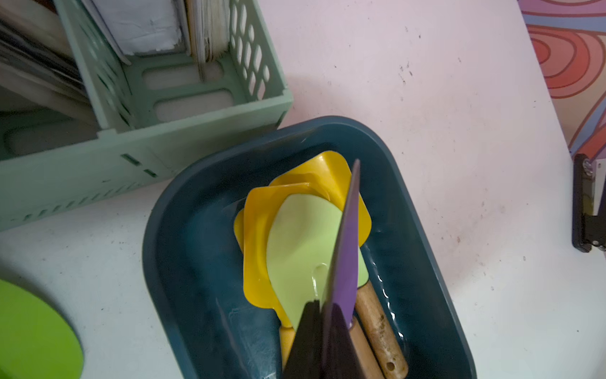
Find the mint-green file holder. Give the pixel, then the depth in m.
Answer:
(198,93), 0.194 m

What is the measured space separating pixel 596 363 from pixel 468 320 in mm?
278

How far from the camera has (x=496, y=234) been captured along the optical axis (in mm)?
294

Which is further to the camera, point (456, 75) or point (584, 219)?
point (584, 219)

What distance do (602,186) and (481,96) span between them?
0.250 metres

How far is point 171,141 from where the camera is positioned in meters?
0.118

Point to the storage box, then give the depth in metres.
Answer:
(194, 268), 0.177 metres

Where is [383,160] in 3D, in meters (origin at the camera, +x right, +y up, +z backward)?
(0.060, 0.020, -0.173)

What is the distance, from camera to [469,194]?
0.286 m

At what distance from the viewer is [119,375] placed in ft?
0.543

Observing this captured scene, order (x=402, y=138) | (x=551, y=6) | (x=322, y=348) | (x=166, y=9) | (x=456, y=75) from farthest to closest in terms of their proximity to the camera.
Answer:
(x=551, y=6) > (x=456, y=75) > (x=402, y=138) > (x=166, y=9) > (x=322, y=348)

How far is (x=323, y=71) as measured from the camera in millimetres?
238

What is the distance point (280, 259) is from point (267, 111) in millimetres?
93

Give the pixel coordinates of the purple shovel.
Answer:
[342, 252]

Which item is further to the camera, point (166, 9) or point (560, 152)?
point (560, 152)

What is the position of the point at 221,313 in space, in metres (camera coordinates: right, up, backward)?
(-0.059, -0.085, -0.183)

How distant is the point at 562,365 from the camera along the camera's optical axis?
12.15 inches

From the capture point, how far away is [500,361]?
0.896 feet

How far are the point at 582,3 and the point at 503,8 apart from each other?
13.3 centimetres

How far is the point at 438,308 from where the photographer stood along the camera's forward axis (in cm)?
18.5
